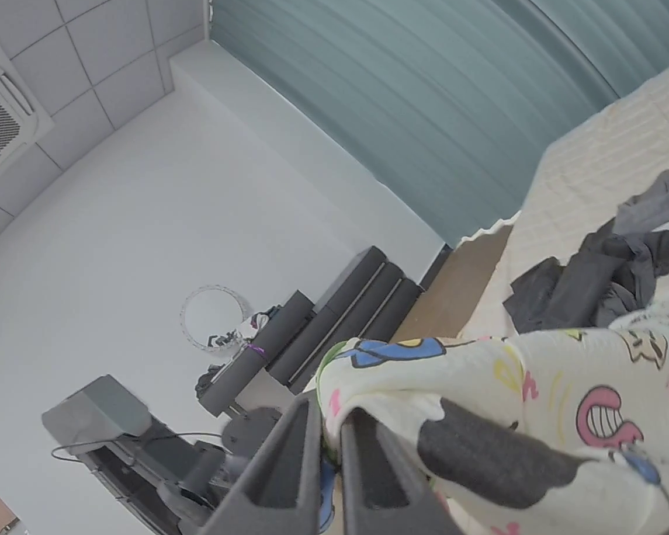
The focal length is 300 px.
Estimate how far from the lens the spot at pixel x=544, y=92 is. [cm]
Roughly 109.4 cm from the viewpoint.
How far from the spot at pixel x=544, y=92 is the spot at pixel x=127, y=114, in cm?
310.3 cm or so.
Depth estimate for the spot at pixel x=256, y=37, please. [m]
1.891 m.
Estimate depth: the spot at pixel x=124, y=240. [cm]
The spot at pixel x=124, y=240 sits about 207.4 cm away.
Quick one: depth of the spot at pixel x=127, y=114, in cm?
Roughly 215.2 cm from the viewpoint.
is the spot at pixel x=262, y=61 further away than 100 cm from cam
Yep.
